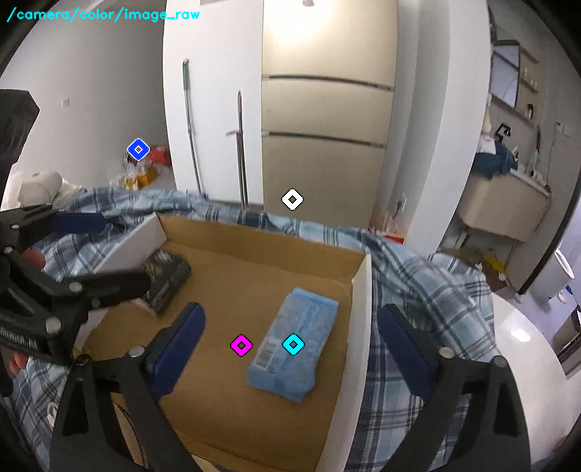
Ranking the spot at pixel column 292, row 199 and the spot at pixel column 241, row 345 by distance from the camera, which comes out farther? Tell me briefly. I'd go with the spot at pixel column 292, row 199.
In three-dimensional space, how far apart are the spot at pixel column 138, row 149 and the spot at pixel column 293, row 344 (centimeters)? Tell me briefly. About 332.0 centimetres.
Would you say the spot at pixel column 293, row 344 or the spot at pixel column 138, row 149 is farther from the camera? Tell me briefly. I'd go with the spot at pixel column 138, row 149.
